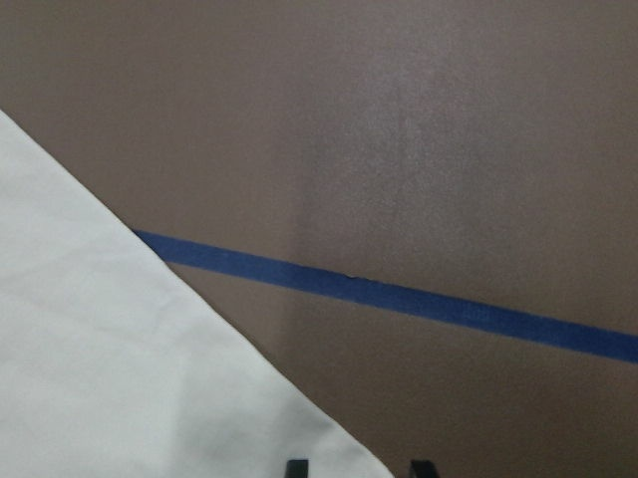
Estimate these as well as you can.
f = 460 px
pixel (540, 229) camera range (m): 0.183
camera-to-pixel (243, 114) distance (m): 0.204
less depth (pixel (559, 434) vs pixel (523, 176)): pixel (559, 434)
